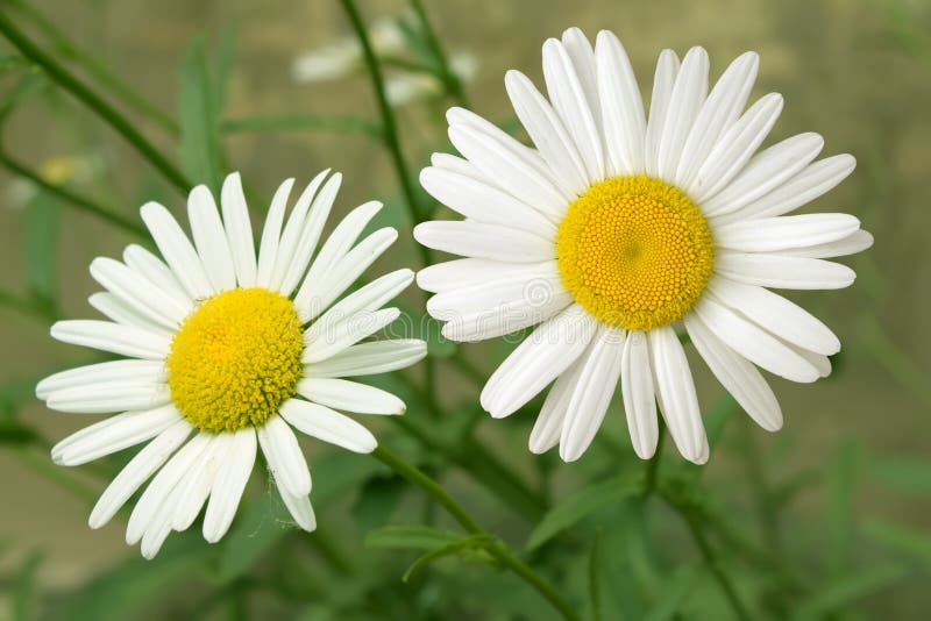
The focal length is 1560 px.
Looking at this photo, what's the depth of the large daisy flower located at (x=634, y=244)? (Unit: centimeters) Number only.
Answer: 18
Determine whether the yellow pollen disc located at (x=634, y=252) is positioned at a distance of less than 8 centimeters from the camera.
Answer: no
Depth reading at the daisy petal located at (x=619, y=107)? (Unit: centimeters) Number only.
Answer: 18
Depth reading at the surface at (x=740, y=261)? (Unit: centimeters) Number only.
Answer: 18
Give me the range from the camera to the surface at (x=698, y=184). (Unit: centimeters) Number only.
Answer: 18
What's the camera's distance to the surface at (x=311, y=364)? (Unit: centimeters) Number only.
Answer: 18
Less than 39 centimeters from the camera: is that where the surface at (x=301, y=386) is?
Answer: yes
